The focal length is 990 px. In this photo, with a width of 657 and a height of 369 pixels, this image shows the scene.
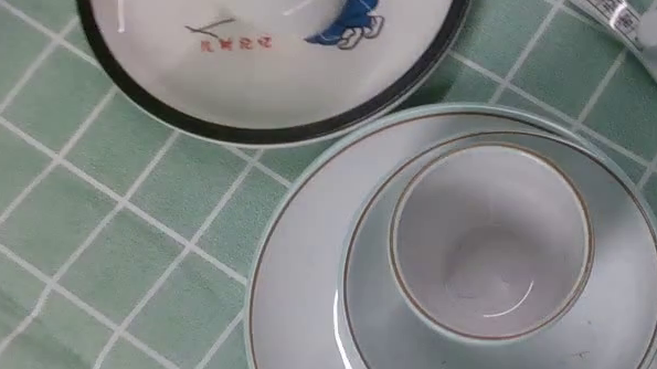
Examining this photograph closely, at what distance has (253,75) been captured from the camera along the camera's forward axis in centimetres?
47.8

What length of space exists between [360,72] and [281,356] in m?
0.136

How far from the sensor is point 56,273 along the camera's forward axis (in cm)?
47.0

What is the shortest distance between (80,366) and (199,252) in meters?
0.070

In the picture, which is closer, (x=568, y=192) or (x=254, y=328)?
(x=568, y=192)

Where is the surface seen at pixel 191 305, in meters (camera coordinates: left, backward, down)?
(0.060, -0.454, 0.054)

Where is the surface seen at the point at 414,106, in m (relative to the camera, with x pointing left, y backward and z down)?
(-0.040, -0.466, -0.037)

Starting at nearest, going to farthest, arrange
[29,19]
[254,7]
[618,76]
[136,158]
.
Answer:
1. [254,7]
2. [618,76]
3. [136,158]
4. [29,19]

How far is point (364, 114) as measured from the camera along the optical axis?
1.452 feet

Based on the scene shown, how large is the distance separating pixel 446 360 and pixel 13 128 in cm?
23.7

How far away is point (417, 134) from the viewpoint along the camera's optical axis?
1.445 feet

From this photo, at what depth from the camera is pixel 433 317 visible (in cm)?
34.8

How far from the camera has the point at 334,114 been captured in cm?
45.4

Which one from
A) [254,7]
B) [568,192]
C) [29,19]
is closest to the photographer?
[568,192]

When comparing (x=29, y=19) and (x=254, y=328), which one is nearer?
(x=254, y=328)

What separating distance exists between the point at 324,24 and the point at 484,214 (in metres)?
0.131

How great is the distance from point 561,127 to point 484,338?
11.4 centimetres

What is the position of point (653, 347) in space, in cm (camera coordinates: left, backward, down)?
(-13.1, -39.1, 6.6)

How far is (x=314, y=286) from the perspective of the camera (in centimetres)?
43.3

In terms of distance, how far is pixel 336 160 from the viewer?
442 millimetres

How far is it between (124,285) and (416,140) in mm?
146

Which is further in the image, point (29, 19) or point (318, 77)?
point (29, 19)

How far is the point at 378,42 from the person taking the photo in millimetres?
472
